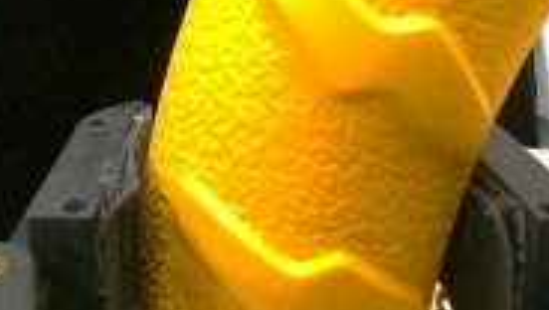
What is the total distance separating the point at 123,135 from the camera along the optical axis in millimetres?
89

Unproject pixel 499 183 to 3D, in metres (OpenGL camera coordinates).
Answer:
(0.027, -0.003, -0.082)

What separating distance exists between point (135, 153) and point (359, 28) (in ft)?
0.124

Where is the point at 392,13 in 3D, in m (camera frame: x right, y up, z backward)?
(0.012, 0.014, -0.065)

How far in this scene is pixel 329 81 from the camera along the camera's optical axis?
0.067 metres

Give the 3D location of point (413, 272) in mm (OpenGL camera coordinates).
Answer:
(16, -14, -77)

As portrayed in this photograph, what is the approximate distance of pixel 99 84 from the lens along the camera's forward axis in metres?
1.218

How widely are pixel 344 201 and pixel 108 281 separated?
29 mm

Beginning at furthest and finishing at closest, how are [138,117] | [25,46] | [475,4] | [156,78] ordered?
1. [156,78]
2. [25,46]
3. [138,117]
4. [475,4]

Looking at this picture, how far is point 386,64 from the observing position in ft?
0.216

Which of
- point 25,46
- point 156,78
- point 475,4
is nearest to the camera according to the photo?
point 475,4

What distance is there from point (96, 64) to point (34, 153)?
0.204 metres

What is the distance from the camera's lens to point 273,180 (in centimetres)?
7.1

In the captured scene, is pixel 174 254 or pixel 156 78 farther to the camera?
pixel 156 78

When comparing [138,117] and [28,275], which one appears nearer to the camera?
[28,275]

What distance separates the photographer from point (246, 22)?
0.069 m

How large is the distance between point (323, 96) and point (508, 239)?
0.092ft

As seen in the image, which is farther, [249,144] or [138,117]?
[138,117]

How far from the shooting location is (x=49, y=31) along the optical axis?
3.728 feet

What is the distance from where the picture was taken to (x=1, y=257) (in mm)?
71

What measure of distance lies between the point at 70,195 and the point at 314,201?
2.9 centimetres

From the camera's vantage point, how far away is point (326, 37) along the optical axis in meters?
0.066
